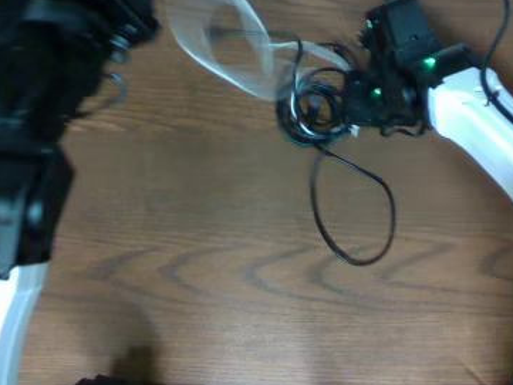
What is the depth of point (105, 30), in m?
0.463
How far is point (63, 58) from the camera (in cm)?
43.6
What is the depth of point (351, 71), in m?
0.812
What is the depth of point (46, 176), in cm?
39.7
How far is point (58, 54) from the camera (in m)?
0.435
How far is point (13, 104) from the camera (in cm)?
38.2
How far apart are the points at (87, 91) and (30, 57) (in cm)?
8.2
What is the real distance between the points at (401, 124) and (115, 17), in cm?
46.3
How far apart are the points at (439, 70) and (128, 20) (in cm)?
32.1
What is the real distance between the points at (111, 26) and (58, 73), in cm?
5.9
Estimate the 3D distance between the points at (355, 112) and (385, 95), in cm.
6.0
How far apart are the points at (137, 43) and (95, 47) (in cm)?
3.7
